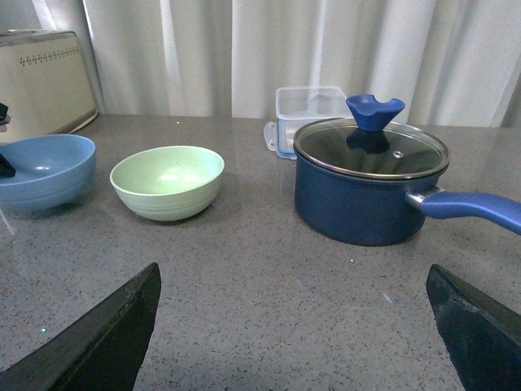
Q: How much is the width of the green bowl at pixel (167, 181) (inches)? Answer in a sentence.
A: The width across the green bowl at pixel (167, 181) works out to 4.8 in.
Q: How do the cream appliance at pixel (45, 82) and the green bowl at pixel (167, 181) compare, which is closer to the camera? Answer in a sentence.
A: Comparing the cream appliance at pixel (45, 82) with the green bowl at pixel (167, 181), the nearer to the camera is the green bowl.
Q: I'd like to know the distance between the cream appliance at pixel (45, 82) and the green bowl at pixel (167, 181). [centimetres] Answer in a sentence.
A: A straight line from the cream appliance at pixel (45, 82) to the green bowl at pixel (167, 181) would be 33.8 cm long.
